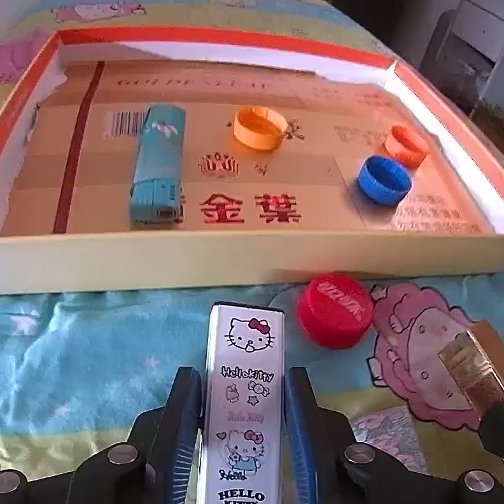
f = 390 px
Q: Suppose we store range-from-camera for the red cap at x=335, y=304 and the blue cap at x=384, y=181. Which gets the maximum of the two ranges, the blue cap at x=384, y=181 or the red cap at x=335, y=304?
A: the blue cap
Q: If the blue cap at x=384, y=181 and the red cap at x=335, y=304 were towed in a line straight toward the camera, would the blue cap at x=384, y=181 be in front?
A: no
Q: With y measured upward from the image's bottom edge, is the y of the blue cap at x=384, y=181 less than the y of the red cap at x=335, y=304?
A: no
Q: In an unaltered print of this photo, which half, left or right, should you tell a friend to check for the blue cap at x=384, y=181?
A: right
